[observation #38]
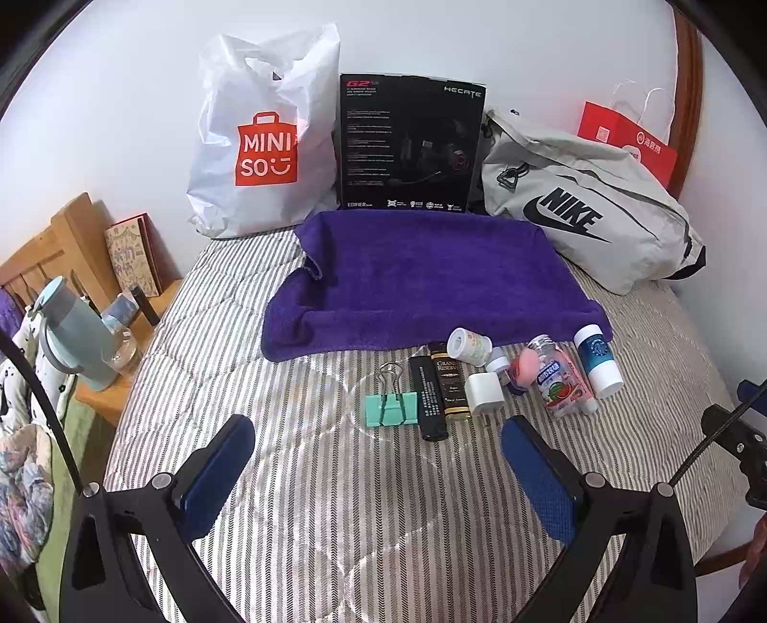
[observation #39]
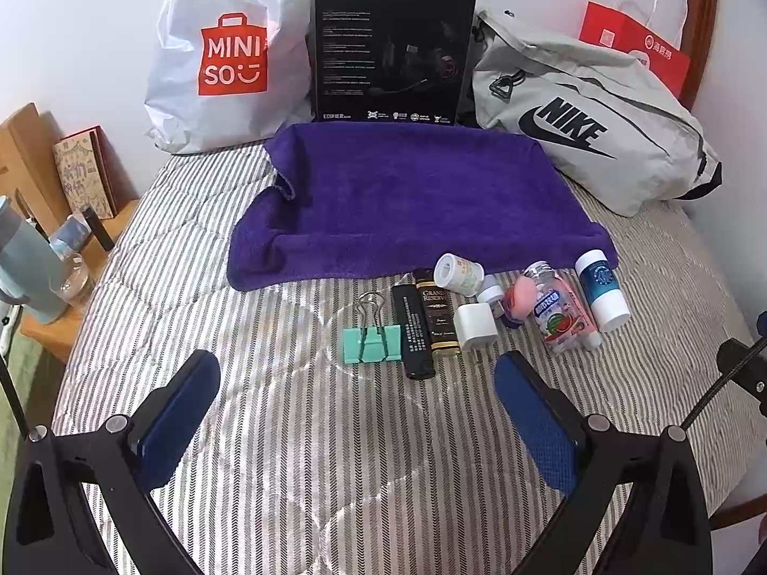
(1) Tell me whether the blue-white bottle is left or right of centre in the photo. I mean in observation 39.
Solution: right
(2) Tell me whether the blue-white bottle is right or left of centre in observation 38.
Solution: right
